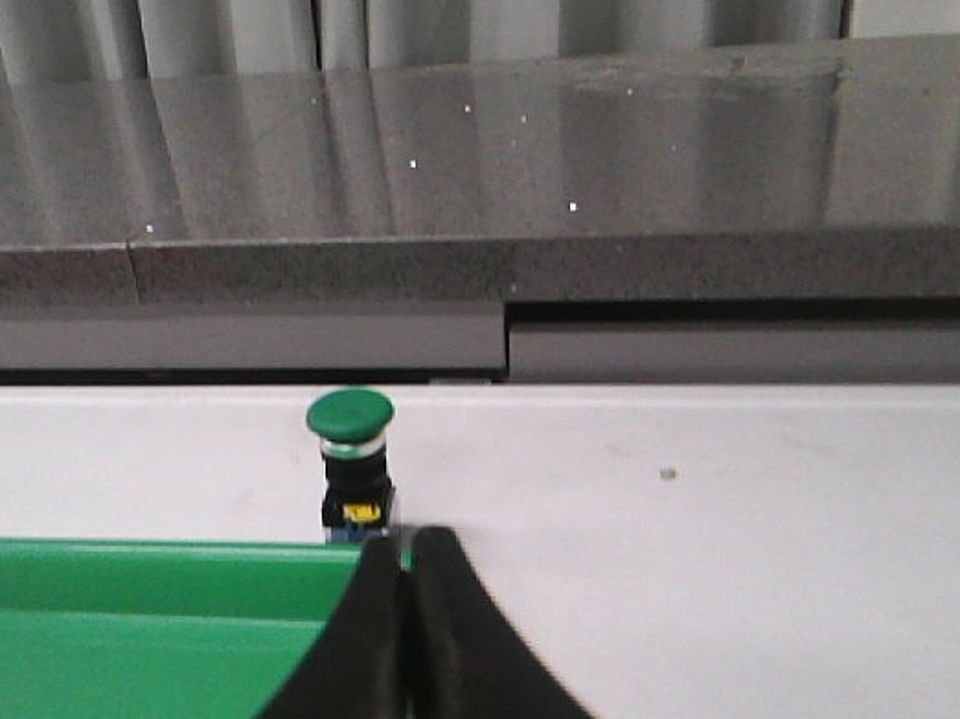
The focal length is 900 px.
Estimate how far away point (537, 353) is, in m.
0.56
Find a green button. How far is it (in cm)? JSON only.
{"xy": [355, 412], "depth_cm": 39.1}
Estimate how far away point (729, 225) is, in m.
0.50
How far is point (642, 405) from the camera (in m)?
0.53
